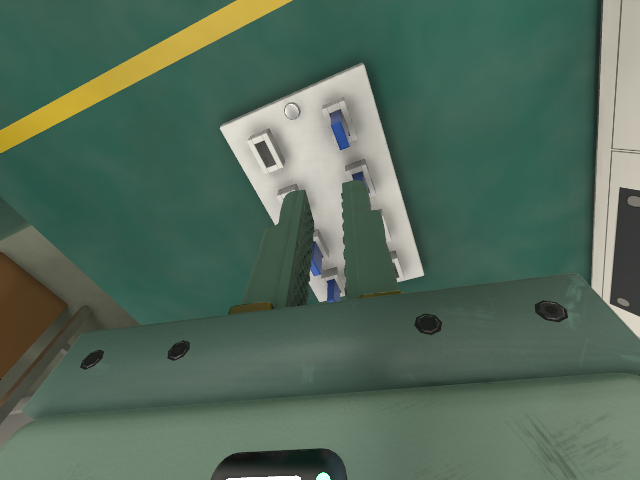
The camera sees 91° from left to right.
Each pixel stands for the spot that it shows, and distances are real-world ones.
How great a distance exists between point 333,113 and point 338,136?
0.80 inches

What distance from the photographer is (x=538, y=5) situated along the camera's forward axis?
14.7 cm

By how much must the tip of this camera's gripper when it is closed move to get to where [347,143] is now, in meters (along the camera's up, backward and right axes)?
(0.029, 0.000, 0.010)

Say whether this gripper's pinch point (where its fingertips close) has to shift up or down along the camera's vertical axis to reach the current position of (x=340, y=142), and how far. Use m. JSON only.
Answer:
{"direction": "up", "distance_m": 0.029}

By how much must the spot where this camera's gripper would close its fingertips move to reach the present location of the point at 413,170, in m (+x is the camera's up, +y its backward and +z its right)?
(0.026, -0.044, 0.054)

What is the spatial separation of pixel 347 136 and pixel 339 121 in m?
0.012

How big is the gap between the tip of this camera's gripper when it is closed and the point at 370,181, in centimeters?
4.4

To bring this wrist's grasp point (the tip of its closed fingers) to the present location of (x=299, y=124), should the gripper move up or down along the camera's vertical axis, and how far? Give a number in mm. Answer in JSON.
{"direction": "up", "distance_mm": 46}

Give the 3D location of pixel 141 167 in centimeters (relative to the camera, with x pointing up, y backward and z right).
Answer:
(4.6, -20.2, -11.4)

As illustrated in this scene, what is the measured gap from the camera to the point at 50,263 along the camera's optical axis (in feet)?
4.400

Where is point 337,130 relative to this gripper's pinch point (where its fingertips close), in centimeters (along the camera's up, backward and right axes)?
(3.4, 0.4, 0.5)

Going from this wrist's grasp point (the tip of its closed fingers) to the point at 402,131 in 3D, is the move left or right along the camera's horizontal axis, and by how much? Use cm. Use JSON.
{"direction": "right", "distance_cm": 4.4}

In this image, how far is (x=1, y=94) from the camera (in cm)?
17.9

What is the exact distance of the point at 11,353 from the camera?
124.0cm

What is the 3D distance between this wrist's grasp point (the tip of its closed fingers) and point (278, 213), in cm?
6.5

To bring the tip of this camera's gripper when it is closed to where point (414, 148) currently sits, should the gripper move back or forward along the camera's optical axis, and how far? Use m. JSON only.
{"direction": "forward", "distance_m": 0.036}

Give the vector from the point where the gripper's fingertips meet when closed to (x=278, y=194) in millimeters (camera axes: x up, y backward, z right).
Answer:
(10, -40, -29)

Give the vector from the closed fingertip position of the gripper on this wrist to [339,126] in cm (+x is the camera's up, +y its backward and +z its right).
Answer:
(3.5, 0.5, 0.5)

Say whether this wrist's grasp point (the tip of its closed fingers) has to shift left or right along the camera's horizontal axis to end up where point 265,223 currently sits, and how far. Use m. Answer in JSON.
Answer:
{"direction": "left", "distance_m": 0.042}
